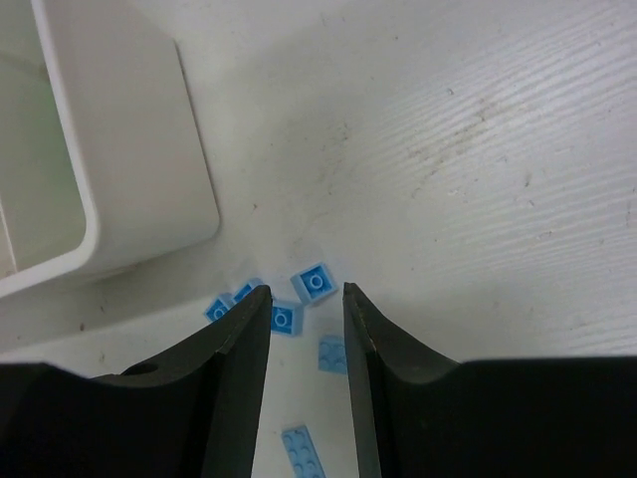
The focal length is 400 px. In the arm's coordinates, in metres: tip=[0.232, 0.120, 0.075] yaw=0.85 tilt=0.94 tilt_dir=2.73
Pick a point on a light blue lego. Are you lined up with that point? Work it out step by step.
Light blue lego: pixel (313, 283)
Spot straight below the gripper: (350, 280)
Offset right in the picture ≈ -0.016 m
Offset up in the picture ≈ -0.001 m
Picture right, in the arm's axes = (cos(yaw), sin(yaw)) = (cos(0.85), sin(0.85)) = (0.660, 0.751)
Picture up, in the arm's axes = (-sin(yaw), cos(yaw)) = (-0.751, 0.660)
Move = offset right × picture right + offset up × picture up = -0.016 × (0.660, 0.751) + (-0.001) × (-0.751, 0.660) = (-0.010, -0.013) m
Target = tip + move = (0.232, 0.120) + (-0.010, -0.013) = (0.222, 0.107) m
Length of the move = √((-0.010)² + (-0.013)²) = 0.016 m
Lined up (within 0.02 m)? 0.016 < 0.02, so yes
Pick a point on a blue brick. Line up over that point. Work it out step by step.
Blue brick: pixel (297, 442)
Spot straight below the gripper: (350, 280)
Offset right in the picture ≈ -0.033 m
Offset up in the picture ≈ -0.089 m
Picture right, in the arm's axes = (cos(yaw), sin(yaw)) = (cos(0.85), sin(0.85)) = (0.660, 0.751)
Picture up, in the arm's axes = (-sin(yaw), cos(yaw)) = (-0.751, 0.660)
Move = offset right × picture right + offset up × picture up = -0.033 × (0.660, 0.751) + (-0.089) × (-0.751, 0.660) = (0.045, -0.084) m
Target = tip + move = (0.232, 0.120) + (0.045, -0.084) = (0.277, 0.036) m
Length of the move = √(0.045² + (-0.084)²) = 0.095 m
Lined up before the move (within 0.02 m)? 0.095 ≥ 0.02, so no
